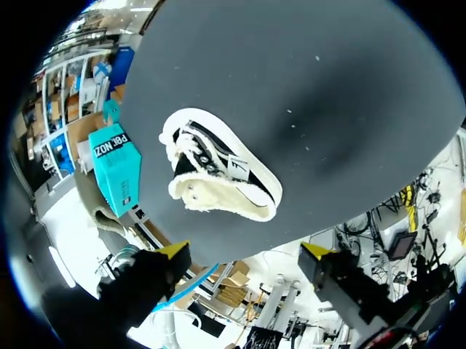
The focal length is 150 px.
Asked which side of the shoe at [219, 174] the shoebox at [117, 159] is on, which answer would be a lie, left or right?
right
Would a student be correct in claiming the camera is closer to the shoe than to the shoebox?
yes
If this photo were printed on thin paper and viewed from the front, which side would the shoebox be on, left or right?
left
